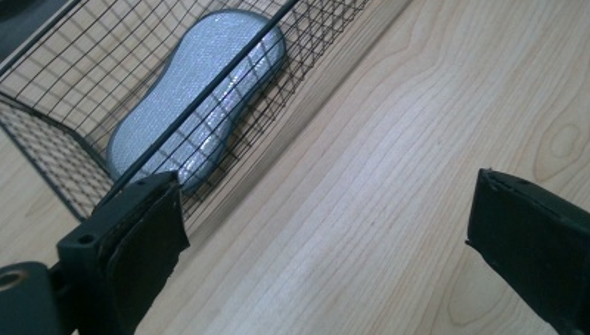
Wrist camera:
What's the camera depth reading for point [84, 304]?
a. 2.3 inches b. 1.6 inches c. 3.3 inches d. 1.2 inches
a.
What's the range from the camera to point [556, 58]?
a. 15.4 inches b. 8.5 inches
b.
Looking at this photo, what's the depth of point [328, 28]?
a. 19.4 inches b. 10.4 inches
b.
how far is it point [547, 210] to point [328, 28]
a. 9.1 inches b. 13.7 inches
a.
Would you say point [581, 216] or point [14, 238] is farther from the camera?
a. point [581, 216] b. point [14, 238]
b.
